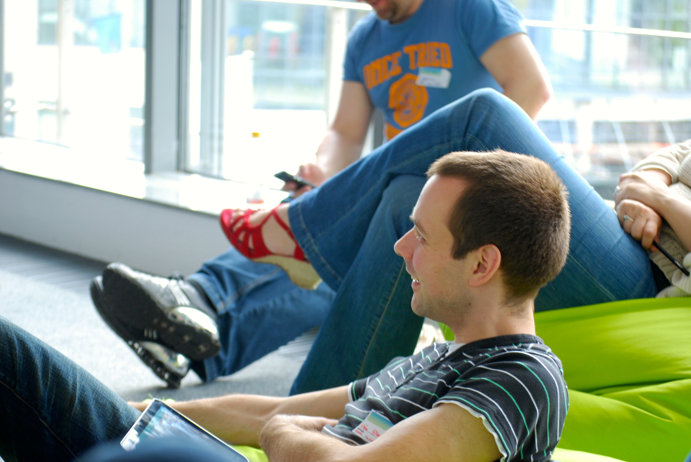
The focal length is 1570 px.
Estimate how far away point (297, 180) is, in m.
3.64
